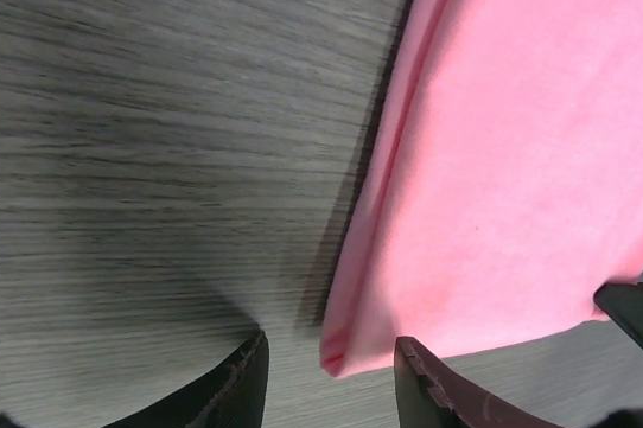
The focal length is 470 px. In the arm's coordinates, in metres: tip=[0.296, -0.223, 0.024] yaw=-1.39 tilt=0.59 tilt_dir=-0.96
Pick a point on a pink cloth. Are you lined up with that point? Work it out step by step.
Pink cloth: pixel (549, 140)
Going straight down, the gripper lands at: (331, 339)
Offset right in the picture: about 0.083 m
Offset up in the picture: about 0.051 m
Picture right, in the arm's axes = (cos(yaw), sin(yaw)) = (cos(-1.39), sin(-1.39)) = (0.180, -0.984)
Picture up, in the arm's axes = (-sin(yaw), cos(yaw)) = (0.984, 0.180)
Move = offset right * picture right + offset up * picture up = 0.083 * (0.180, -0.984) + 0.051 * (0.984, 0.180) = (0.065, -0.072) m
Goal = tip + move = (0.296, -0.223) + (0.065, -0.072) = (0.361, -0.295) m
Distance to move = sqrt(0.065^2 + (-0.072)^2) = 0.097 m
Lined up (within 0.02 m)? 0.097 >= 0.02, so no
